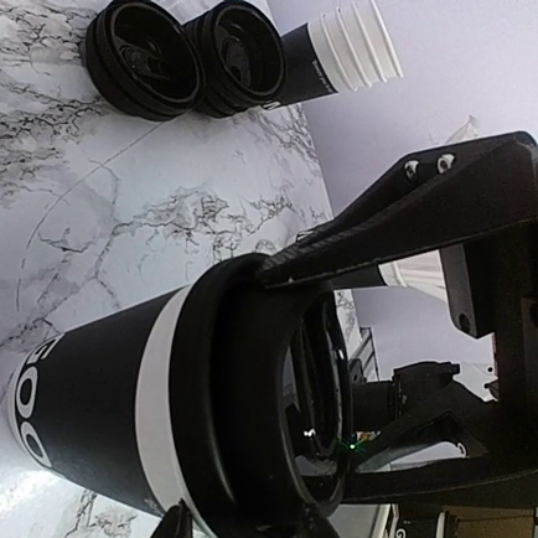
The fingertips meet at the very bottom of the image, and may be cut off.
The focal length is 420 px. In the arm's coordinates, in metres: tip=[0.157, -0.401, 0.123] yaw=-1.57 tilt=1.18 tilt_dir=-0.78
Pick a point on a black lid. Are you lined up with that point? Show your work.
Black lid: pixel (140, 56)
Going straight down, the gripper lands at: (244, 523)
Gap right in the image ≈ 0.032 m (measured parallel to the ground, though from here the point appears left of the landing spot)
Gap up in the image ≈ 0.247 m
Image right, in the arm's axes = (cos(yaw), sin(yaw)) = (cos(-1.57), sin(-1.57)) = (0.001, -1.000)
Image up, in the arm's axes = (-sin(yaw), cos(yaw)) = (1.000, 0.001)
Move = gap right × image right + gap up × image up = 0.032 × (0.001, -1.000) + 0.247 × (1.000, 0.001) = (0.247, -0.032) m
Target = tip + move = (0.157, -0.401) + (0.247, -0.032) = (0.404, -0.433) m
Distance to move = √(0.247² + (-0.032)²) = 0.249 m
Lined up (within 0.02 m)? 0.249 ≥ 0.02, so no
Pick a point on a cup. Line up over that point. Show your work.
Cup: pixel (341, 52)
Going straight down, the gripper lands at: (244, 523)
Gap right in the image ≈ 0.175 m
Gap up in the image ≈ 0.338 m
Image right, in the arm's axes = (cos(yaw), sin(yaw)) = (cos(-1.57), sin(-1.57)) = (0.001, -1.000)
Image up, in the arm's axes = (-sin(yaw), cos(yaw)) = (1.000, 0.001)
Move = gap right × image right + gap up × image up = 0.175 × (0.001, -1.000) + 0.338 × (1.000, 0.001) = (0.338, -0.175) m
Target = tip + move = (0.157, -0.401) + (0.338, -0.175) = (0.495, -0.576) m
Distance to move = √(0.338² + (-0.175)²) = 0.381 m
Lined up already (within 0.02 m)? 0.381 ≥ 0.02, so no
